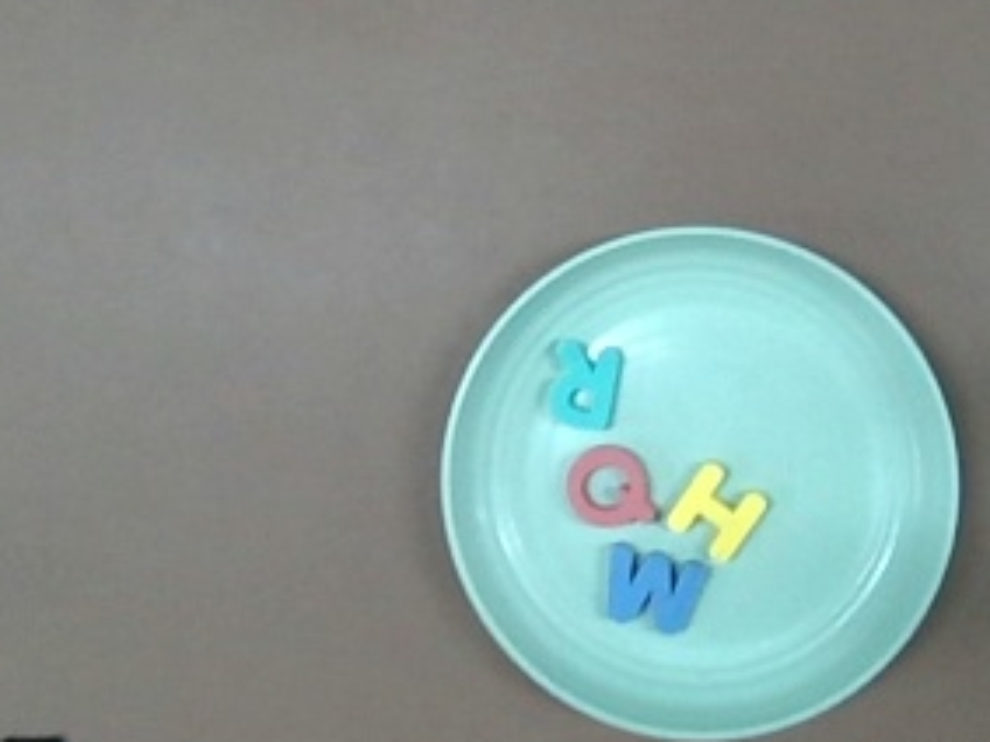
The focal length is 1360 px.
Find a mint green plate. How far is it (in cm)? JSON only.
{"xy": [771, 369], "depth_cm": 54.1}
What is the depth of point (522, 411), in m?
0.55
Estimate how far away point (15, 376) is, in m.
0.58
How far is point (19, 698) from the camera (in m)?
0.57
